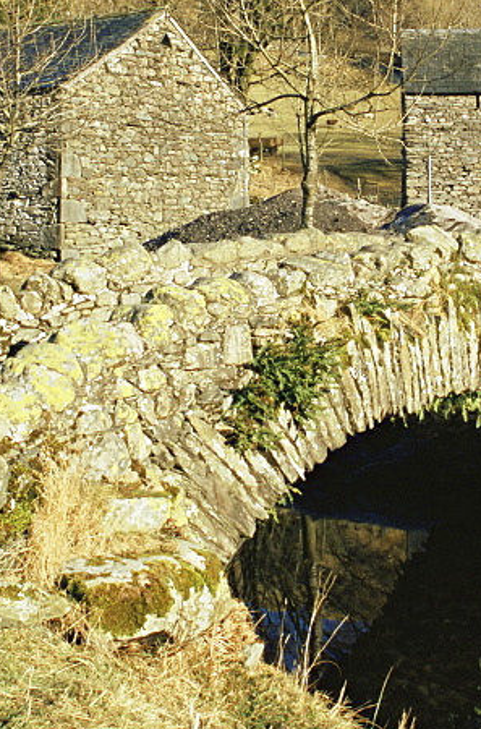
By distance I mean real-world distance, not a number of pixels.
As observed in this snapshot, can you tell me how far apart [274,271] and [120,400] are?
1.40 m

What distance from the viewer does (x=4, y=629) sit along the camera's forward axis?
5206mm

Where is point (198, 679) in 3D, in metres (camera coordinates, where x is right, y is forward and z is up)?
(-0.19, 5.66, -1.52)

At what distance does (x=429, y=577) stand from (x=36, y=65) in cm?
1480

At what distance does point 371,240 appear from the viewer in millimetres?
8077

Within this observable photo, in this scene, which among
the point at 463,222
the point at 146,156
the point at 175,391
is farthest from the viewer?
the point at 146,156

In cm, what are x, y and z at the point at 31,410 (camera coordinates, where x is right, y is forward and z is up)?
(-113, 616, -23)

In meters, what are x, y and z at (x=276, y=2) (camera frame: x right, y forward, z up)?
(1.05, 32.25, 11.12)

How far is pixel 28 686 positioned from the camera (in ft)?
15.4

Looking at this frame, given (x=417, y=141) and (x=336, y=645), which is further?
(x=417, y=141)

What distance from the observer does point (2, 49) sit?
20.9 metres

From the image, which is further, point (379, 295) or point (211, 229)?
point (211, 229)

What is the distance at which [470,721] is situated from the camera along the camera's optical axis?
6.91 meters

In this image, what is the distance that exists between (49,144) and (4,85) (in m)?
2.74

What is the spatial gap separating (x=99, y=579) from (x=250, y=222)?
15.5m

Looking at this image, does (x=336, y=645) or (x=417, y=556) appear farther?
(x=417, y=556)

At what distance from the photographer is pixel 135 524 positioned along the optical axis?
6.30m

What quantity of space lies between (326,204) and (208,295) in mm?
14503

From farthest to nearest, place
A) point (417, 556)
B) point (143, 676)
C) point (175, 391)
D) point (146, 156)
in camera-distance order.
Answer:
1. point (146, 156)
2. point (417, 556)
3. point (175, 391)
4. point (143, 676)

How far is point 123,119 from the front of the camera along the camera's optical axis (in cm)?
2231

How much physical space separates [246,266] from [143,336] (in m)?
1.00

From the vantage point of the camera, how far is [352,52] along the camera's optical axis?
39.7m

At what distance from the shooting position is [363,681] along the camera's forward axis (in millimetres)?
7389
